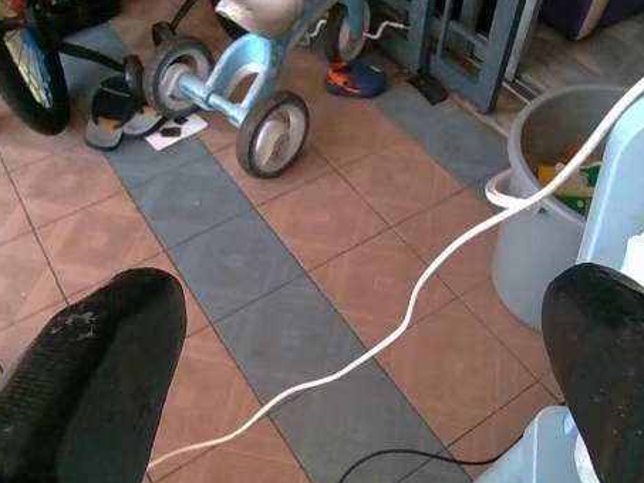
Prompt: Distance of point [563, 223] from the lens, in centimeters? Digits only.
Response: 71.0

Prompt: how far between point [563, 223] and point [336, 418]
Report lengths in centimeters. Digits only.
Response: 42.4

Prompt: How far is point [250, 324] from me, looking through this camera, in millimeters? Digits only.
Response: 949

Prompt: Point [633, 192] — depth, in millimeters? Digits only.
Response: 340

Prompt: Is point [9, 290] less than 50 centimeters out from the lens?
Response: no

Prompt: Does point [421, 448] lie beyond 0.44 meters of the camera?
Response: yes

